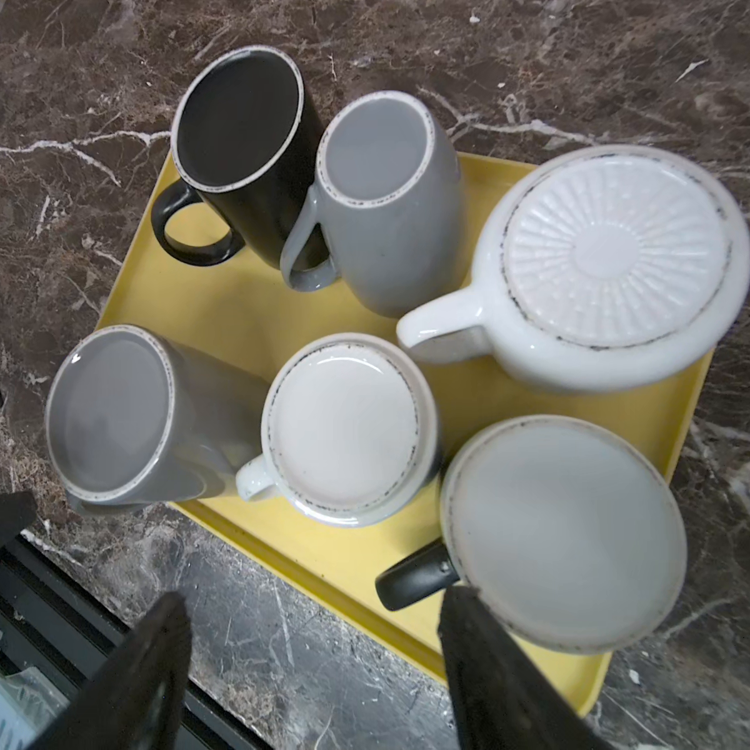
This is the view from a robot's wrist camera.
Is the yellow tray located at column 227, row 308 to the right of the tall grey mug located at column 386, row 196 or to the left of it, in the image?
Left.
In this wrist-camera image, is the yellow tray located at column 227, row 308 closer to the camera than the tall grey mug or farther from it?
Farther.
